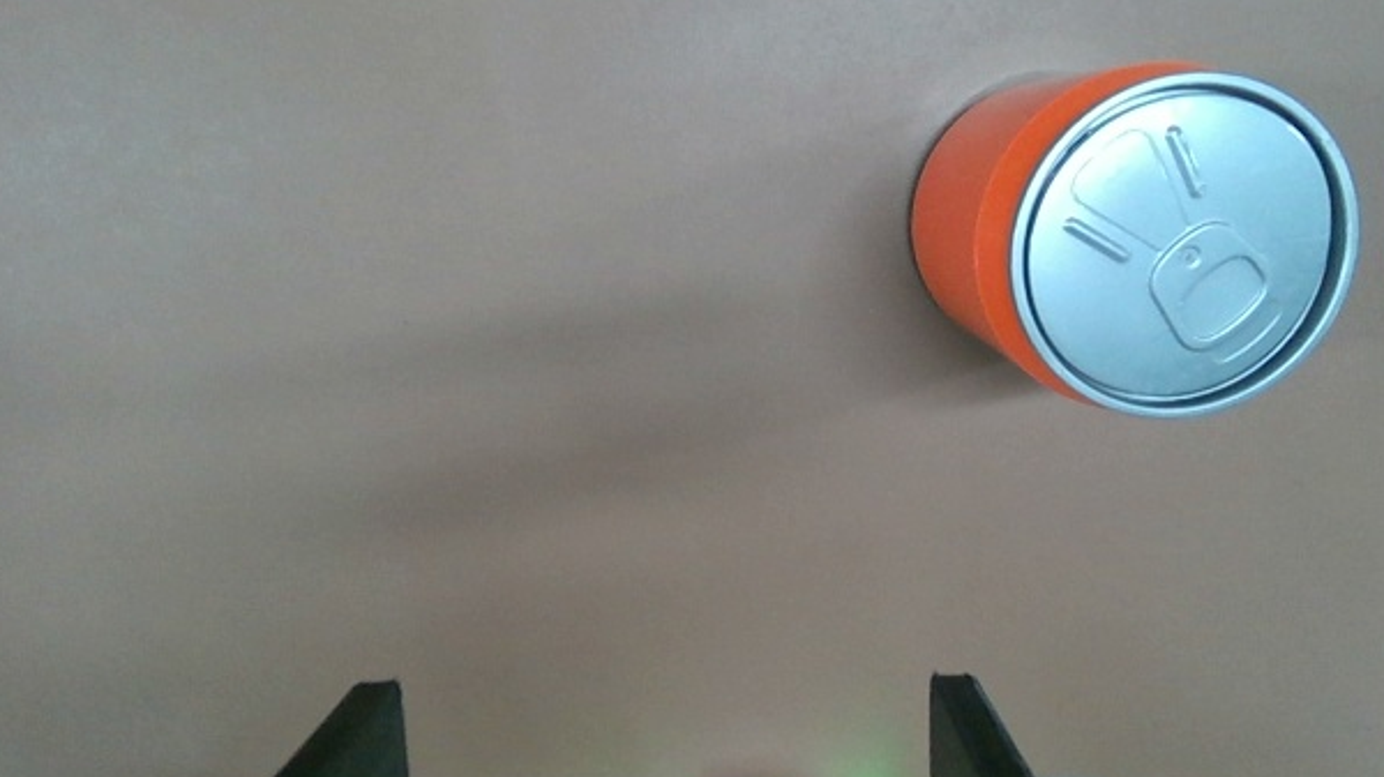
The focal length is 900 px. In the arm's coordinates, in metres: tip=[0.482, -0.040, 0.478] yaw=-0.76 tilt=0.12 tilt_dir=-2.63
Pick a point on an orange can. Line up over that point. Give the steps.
Orange can: at (1136, 236)
Spot straight below the gripper: (730, 292)
Gap right in the picture ≈ 0.195 m
Gap up in the picture ≈ 0.057 m
Picture right, in the arm's axes = (cos(yaw), sin(yaw)) = (cos(-0.76), sin(-0.76)) = (0.725, -0.689)
Picture up, in the arm's axes = (-sin(yaw), cos(yaw)) = (0.689, 0.725)
Move = gap right × picture right + gap up × picture up = 0.195 × (0.725, -0.689) + 0.057 × (0.689, 0.725) = (0.181, -0.093) m
Goal = tip + move = (0.482, -0.040) + (0.181, -0.093) = (0.663, -0.133) m
Distance to move = √(0.181² + (-0.093)²) = 0.203 m
Lined up before the move (within 0.02 m)? 0.203 ≥ 0.02, so no
